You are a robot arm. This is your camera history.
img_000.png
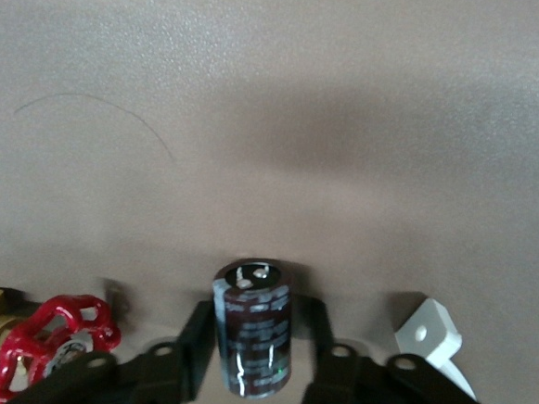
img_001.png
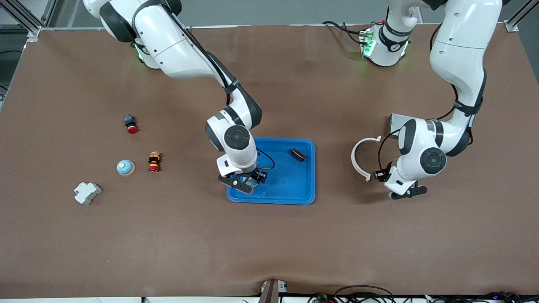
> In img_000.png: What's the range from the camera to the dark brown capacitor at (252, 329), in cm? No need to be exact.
About 13 cm from the camera.
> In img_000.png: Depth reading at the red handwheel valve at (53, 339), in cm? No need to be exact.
I'd say 13 cm.
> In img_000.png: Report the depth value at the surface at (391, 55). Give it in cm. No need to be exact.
Somewhere near 12 cm.
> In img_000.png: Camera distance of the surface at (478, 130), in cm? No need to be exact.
Roughly 13 cm.
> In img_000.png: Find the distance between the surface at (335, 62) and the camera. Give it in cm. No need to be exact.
The camera is 13 cm from the surface at (335, 62).
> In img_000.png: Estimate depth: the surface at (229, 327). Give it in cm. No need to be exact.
I'd estimate 13 cm.
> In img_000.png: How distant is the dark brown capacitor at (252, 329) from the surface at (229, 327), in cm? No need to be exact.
The distance is about 1 cm.
